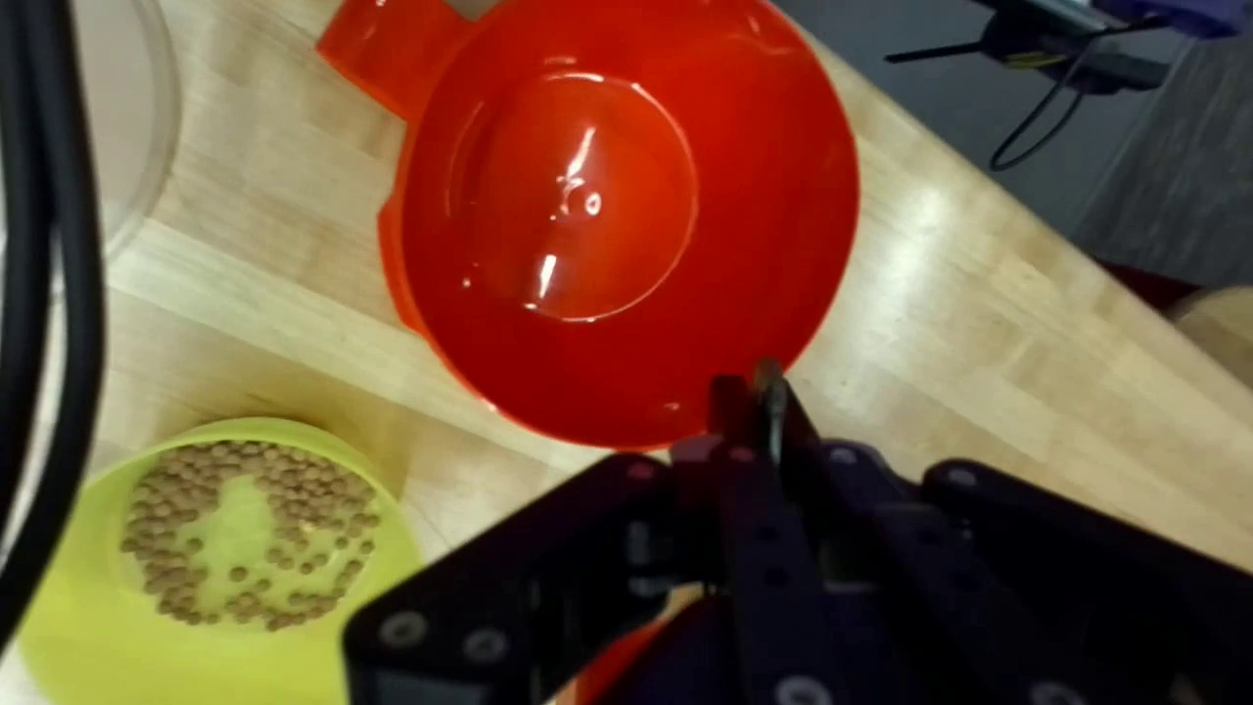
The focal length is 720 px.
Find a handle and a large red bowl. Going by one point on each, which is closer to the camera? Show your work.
Handle: pixel (389, 42), depth ≈ 17.8 cm
Large red bowl: pixel (620, 218), depth ≈ 28.0 cm
Depths: 17.8 < 28.0
Answer: handle
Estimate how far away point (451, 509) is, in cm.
29.5
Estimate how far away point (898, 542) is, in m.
0.097
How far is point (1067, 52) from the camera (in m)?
0.508
